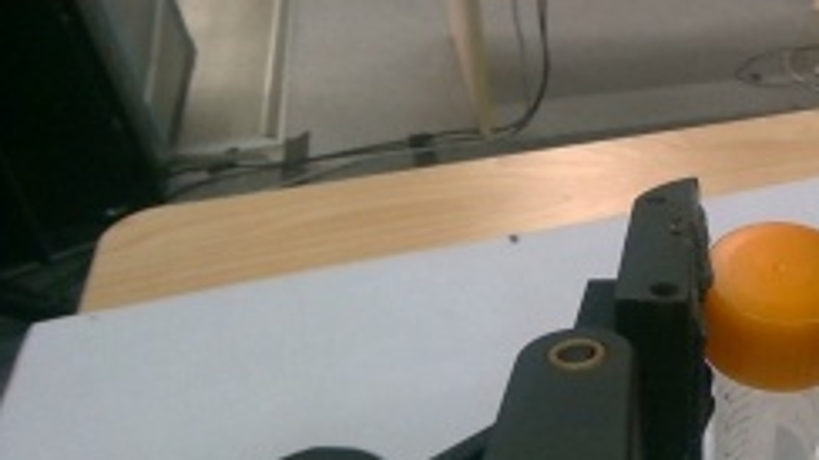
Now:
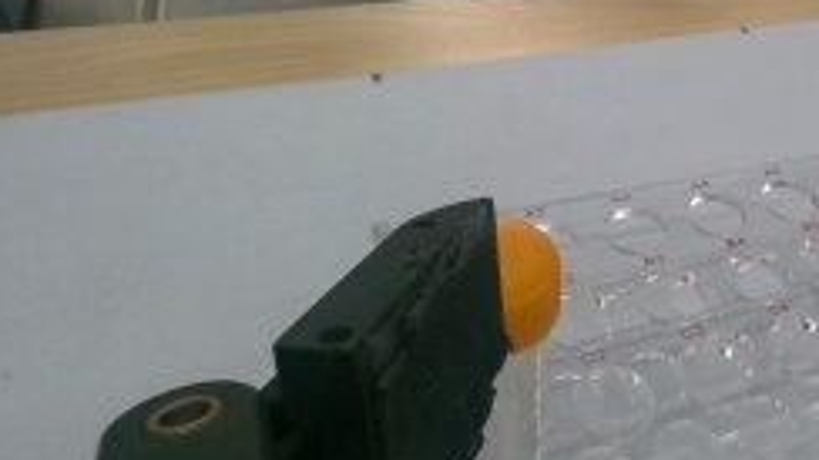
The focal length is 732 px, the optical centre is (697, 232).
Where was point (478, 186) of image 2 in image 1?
hidden
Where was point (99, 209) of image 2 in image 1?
[287, 380]
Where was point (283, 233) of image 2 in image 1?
[443, 401]
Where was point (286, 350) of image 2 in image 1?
on the gripper
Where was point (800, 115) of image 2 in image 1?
out of view
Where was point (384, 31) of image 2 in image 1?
[512, 184]
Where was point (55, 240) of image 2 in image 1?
[254, 411]
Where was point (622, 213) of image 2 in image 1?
hidden
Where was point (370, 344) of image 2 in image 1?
on the gripper
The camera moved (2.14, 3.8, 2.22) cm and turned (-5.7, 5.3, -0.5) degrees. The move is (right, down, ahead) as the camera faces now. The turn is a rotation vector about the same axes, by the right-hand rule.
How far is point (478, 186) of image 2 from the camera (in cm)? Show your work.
In image 1: hidden, so can't triangulate
Depth ≈ 29.8 cm
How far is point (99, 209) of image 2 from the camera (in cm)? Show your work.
In image 1: (287, 380)
Lens distortion: too large to triangulate
Depth ≈ 25.9 cm
